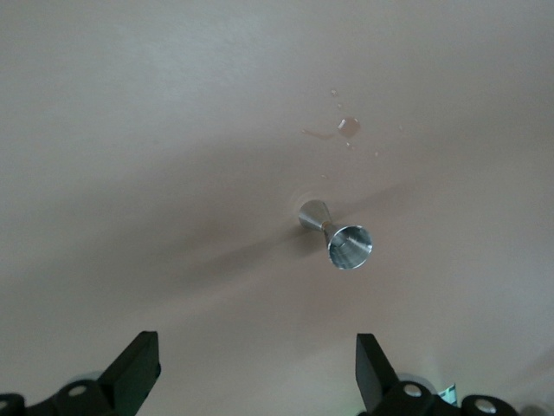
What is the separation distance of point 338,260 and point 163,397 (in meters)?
0.322

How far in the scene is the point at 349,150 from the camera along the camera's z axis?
428 millimetres

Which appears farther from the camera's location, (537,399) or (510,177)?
(537,399)

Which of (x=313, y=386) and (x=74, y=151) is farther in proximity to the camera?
(x=313, y=386)

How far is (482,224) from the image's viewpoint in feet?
1.721

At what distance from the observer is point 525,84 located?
0.470 metres

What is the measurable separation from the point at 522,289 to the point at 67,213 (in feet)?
2.354

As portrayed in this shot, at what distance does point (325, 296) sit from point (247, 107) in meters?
0.283

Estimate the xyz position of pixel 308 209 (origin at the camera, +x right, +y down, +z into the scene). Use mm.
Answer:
(36, -3, 427)

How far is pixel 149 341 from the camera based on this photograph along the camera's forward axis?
13.9 cm

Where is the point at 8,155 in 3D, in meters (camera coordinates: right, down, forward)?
(-0.270, -0.055, 0.330)

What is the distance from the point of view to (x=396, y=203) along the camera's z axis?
470 mm

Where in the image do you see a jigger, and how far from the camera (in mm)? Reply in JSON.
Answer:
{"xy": [338, 238], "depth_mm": 359}

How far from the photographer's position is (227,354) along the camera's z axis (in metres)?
0.466

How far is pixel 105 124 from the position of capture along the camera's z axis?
345 millimetres

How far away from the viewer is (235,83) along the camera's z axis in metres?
0.367

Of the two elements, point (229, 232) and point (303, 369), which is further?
point (303, 369)

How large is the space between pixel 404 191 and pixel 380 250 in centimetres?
9.1
